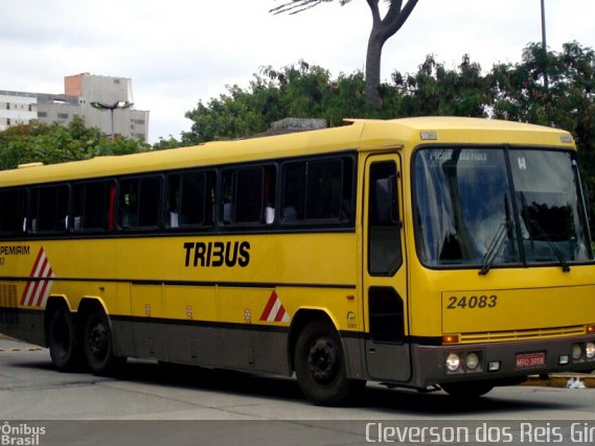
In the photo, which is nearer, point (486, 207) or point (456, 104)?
point (486, 207)

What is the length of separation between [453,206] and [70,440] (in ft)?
15.1

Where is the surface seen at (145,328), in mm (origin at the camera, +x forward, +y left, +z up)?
(18231, 2182, -1520)

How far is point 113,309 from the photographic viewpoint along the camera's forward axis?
1906 centimetres

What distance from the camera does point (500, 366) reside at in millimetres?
13200

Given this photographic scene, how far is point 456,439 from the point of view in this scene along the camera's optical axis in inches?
440

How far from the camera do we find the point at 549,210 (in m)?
13.9

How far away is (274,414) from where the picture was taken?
13.8 m

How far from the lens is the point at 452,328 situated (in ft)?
42.6

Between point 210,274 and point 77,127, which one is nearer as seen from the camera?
point 210,274

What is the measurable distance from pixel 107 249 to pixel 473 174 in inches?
293

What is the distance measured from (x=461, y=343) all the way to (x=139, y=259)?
670cm

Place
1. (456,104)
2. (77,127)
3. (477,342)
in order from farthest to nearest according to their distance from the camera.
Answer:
(77,127), (456,104), (477,342)

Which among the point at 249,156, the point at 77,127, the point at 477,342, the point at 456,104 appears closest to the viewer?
the point at 477,342

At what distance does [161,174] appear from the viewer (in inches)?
713

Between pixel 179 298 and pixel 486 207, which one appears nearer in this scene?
pixel 486 207

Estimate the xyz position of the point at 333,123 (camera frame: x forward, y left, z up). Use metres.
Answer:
(35.90, -1.01, 2.82)

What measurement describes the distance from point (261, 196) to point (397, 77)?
73.6 feet

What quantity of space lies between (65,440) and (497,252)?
4.84 meters

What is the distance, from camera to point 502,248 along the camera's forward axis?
13.4 meters

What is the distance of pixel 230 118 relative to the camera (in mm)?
79336

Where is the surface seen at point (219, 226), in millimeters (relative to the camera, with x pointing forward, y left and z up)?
(16584, 1027, -41)

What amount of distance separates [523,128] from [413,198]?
179 cm
